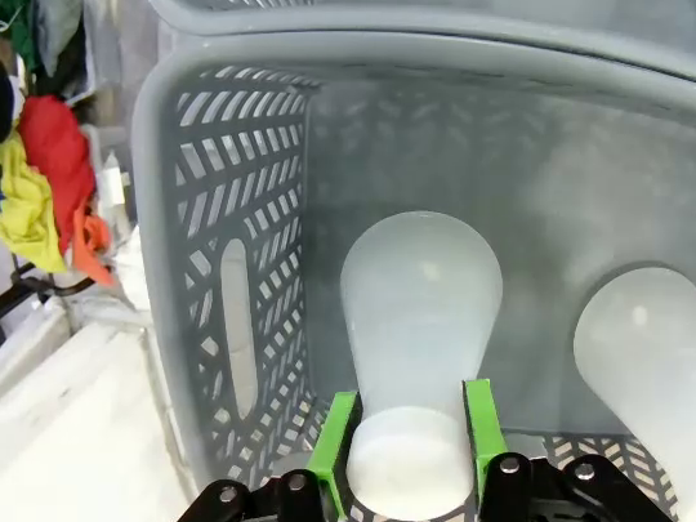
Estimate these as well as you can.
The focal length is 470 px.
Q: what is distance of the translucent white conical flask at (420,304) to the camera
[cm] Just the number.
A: 17.3
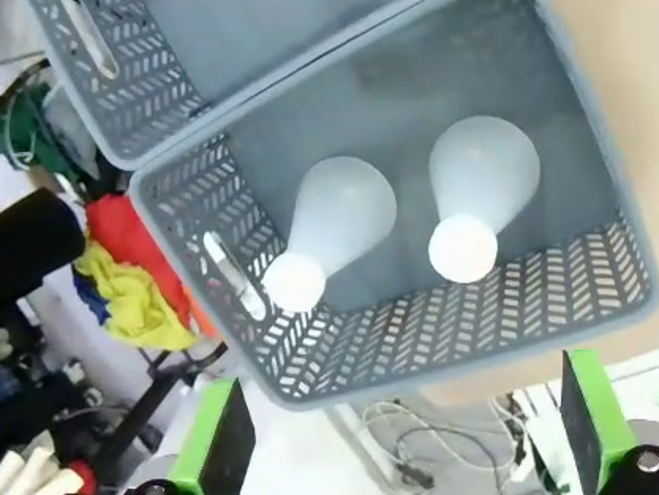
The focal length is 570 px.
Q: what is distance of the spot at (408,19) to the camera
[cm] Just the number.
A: 28.1
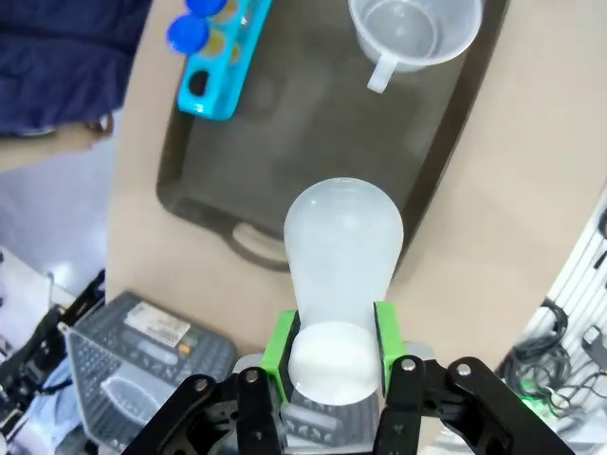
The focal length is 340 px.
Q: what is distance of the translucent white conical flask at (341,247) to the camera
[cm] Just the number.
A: 17.5
